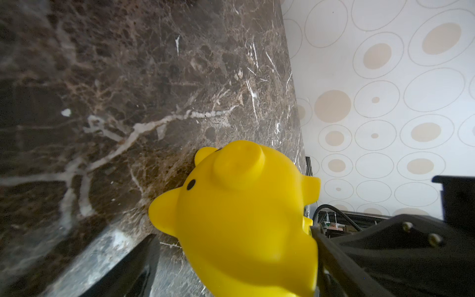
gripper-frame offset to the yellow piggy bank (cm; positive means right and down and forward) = 0.1, -1.8, -0.4
